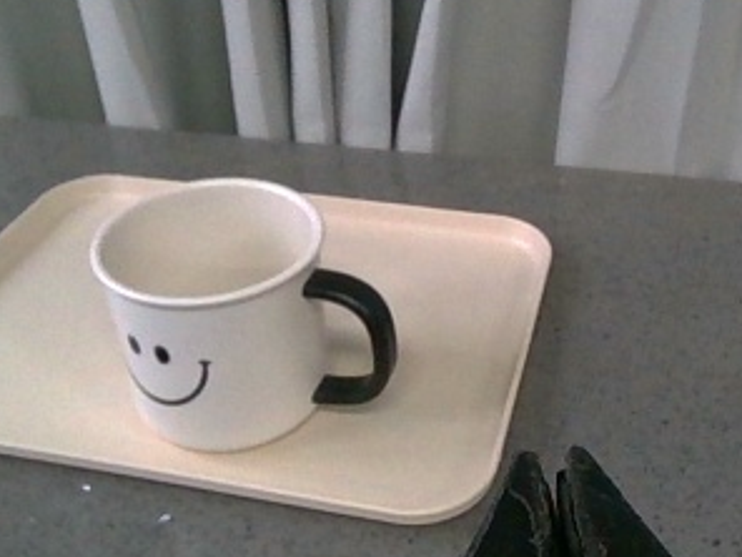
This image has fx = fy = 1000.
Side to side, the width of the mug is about 9.5 centimeters.
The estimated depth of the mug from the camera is 46.3 centimeters.
